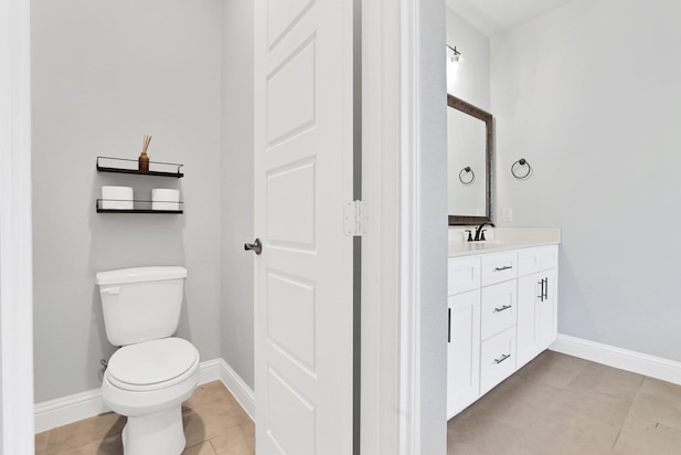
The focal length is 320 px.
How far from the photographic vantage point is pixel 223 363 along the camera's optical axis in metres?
2.01

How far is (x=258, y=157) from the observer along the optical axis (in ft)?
4.28

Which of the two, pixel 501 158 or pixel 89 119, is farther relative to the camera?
pixel 501 158

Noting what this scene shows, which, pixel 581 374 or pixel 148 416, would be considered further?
pixel 581 374

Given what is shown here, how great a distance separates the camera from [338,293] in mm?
871

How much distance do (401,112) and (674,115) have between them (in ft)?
7.55

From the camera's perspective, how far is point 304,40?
101 cm

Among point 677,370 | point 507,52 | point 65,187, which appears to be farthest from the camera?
point 507,52

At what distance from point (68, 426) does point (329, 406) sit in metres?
1.57

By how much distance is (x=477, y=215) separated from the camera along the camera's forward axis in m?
2.62

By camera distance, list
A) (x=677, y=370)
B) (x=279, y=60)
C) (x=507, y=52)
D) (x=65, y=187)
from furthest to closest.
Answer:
1. (x=507, y=52)
2. (x=677, y=370)
3. (x=65, y=187)
4. (x=279, y=60)

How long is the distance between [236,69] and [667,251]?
289cm

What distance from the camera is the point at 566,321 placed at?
2404 mm

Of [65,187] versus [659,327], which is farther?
[659,327]

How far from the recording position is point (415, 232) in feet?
2.61

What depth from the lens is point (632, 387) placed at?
6.24 feet

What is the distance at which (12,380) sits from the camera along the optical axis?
1.37 ft

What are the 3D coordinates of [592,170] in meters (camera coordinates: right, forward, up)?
(1.83, 2.28, 0.41)

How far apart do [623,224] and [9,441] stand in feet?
9.69

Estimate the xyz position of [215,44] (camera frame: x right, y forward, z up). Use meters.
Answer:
(-0.80, 2.04, 1.17)

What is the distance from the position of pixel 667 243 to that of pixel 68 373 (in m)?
3.54

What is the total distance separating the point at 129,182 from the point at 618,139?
3.14 metres

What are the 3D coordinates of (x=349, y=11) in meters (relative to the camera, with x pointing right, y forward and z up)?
(0.02, 0.85, 0.58)
